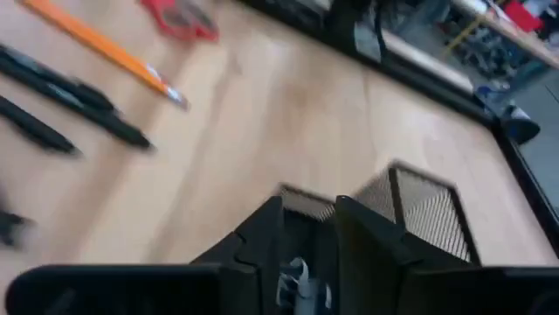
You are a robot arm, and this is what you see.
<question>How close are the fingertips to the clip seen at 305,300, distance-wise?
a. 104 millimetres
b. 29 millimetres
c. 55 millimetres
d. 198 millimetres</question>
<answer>a. 104 millimetres</answer>
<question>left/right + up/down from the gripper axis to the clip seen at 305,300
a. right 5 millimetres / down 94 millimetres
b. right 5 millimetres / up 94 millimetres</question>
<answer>a. right 5 millimetres / down 94 millimetres</answer>
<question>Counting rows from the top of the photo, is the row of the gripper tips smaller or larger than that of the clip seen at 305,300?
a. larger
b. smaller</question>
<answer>b. smaller</answer>
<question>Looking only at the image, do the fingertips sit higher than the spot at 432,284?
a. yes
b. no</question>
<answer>a. yes</answer>
